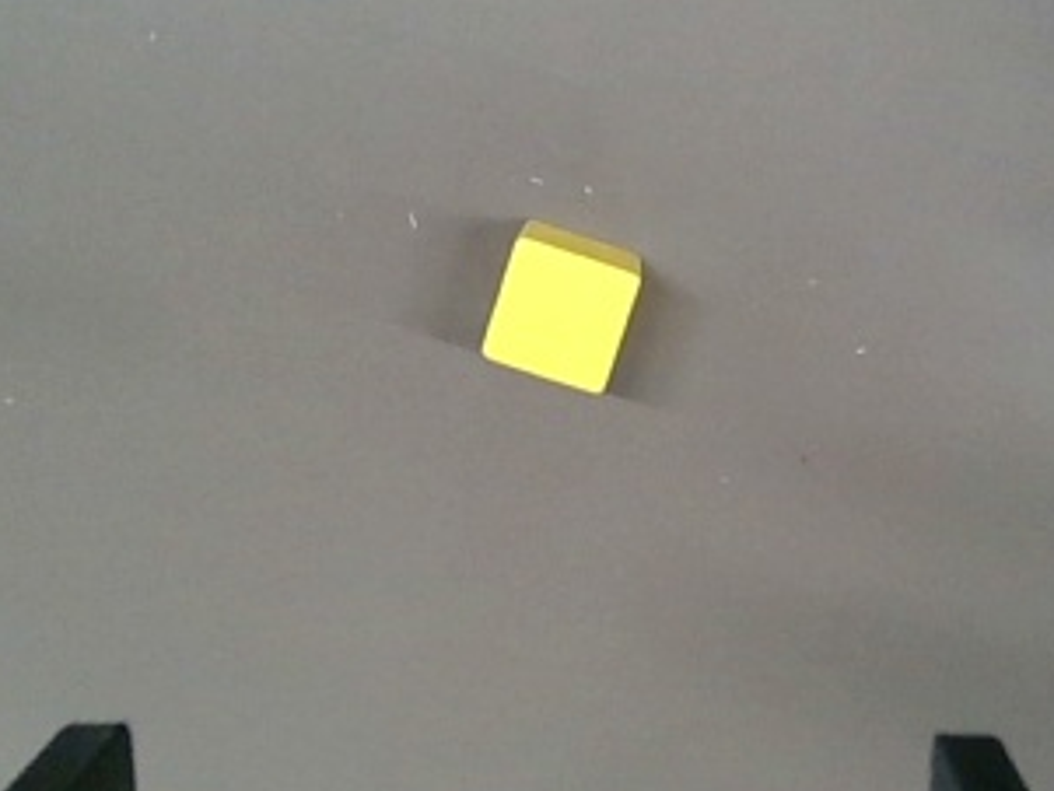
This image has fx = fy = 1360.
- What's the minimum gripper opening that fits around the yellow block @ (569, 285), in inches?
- 1.9 inches
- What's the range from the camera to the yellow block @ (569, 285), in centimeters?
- 51.5 centimeters
